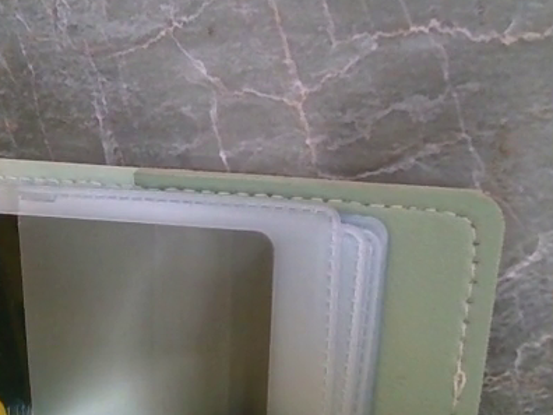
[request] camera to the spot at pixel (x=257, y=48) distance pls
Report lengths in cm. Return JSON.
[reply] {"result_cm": 8.8}
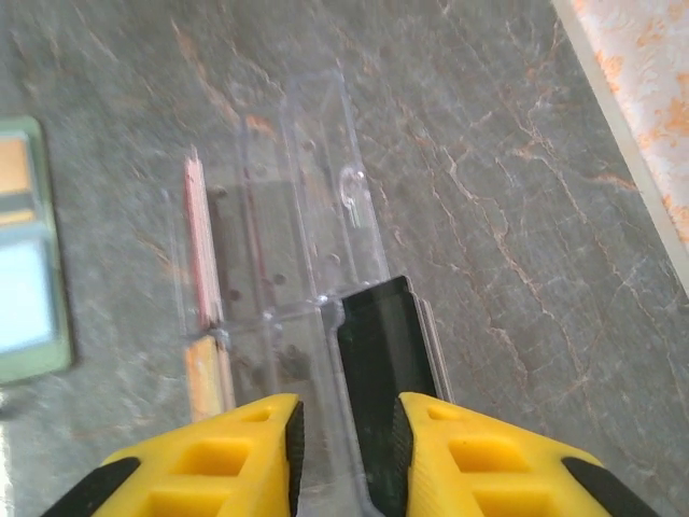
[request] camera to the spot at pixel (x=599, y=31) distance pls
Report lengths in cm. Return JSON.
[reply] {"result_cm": 36.0}
